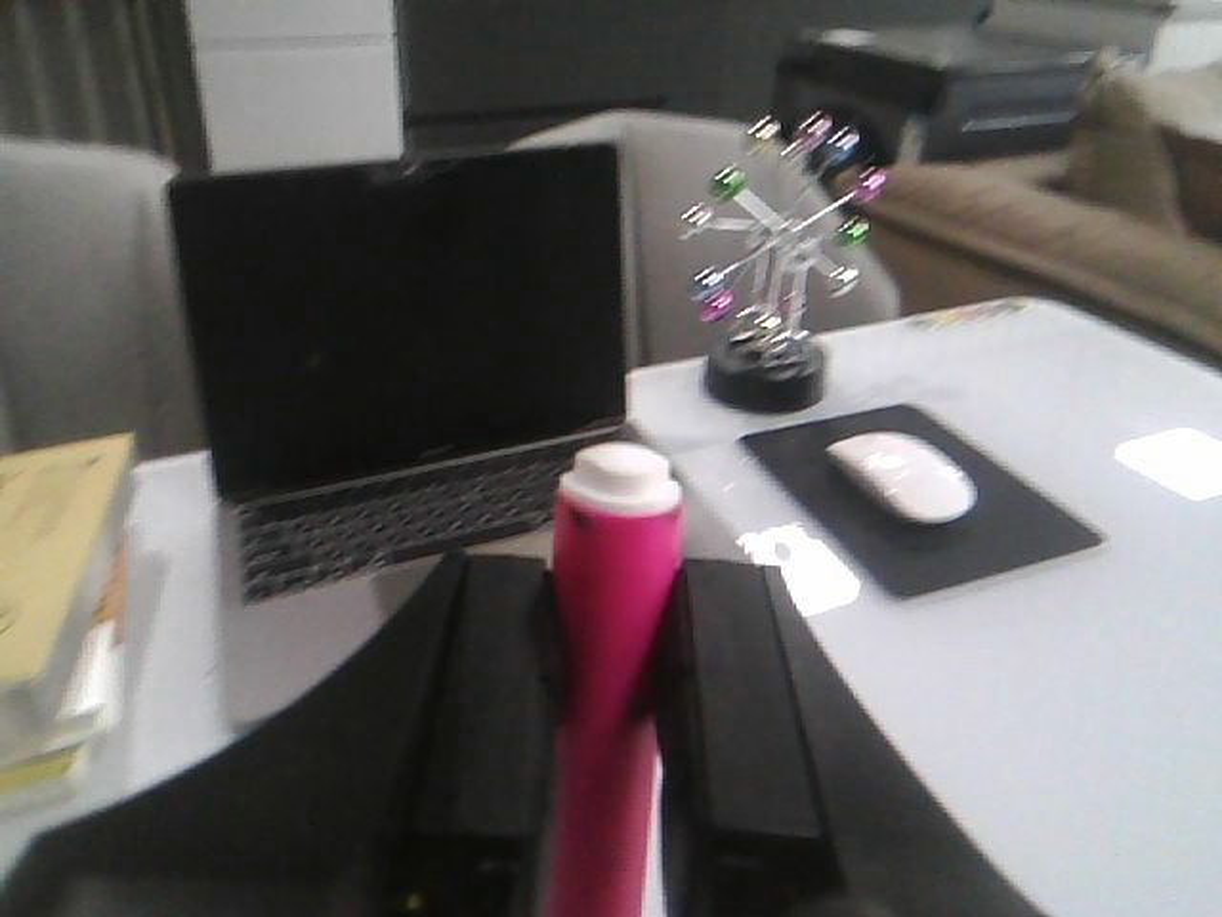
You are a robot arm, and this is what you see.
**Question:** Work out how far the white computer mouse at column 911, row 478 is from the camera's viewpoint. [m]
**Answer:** Around 0.630 m.

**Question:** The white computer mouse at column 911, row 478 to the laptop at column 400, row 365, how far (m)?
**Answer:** Around 0.351 m.

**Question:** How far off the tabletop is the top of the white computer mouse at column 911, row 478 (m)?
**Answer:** Around 0.024 m.

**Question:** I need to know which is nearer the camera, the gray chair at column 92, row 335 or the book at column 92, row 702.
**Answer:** The book.

